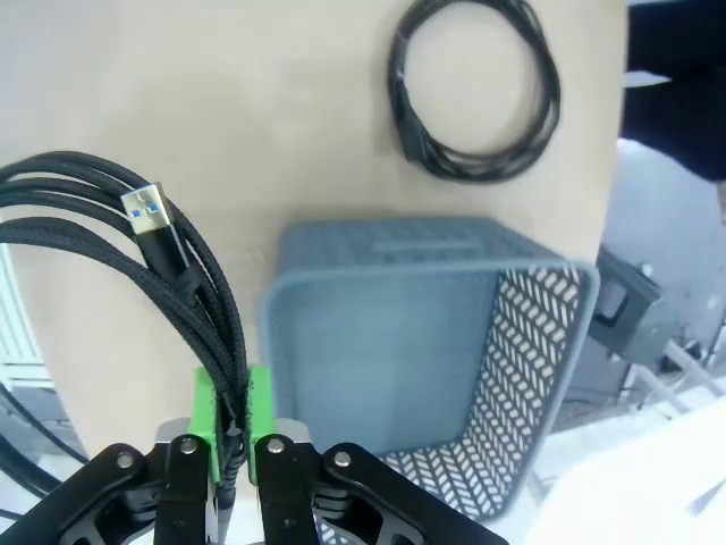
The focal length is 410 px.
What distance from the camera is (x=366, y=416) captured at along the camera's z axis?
0.428m

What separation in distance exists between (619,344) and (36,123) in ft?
5.020

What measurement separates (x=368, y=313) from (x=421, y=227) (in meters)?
0.103

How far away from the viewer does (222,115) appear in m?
0.279

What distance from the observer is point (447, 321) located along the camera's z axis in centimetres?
39.3

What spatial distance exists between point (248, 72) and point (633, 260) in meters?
1.760

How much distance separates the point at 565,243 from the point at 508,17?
0.732 ft

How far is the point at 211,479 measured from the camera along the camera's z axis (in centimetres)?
8.6

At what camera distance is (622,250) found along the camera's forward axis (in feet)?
4.825

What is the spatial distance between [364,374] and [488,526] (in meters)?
0.212

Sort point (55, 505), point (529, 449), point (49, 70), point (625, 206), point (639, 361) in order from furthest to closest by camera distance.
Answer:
point (625, 206), point (639, 361), point (529, 449), point (49, 70), point (55, 505)

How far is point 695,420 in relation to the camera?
65.2 cm

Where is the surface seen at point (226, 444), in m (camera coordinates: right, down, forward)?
(-0.045, 0.054, 0.124)

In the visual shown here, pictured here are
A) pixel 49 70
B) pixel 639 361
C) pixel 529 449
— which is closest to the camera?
pixel 49 70

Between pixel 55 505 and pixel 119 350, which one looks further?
pixel 119 350

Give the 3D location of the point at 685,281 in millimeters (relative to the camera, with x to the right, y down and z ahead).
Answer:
(1633, 0, 1634)

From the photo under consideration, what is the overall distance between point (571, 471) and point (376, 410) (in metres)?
0.424

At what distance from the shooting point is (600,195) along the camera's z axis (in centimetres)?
36.4

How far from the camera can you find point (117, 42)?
236mm

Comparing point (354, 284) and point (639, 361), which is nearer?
point (354, 284)

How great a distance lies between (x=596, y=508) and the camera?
68.6 centimetres

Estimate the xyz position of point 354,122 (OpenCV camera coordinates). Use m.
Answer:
(-0.006, -0.121, 0.299)
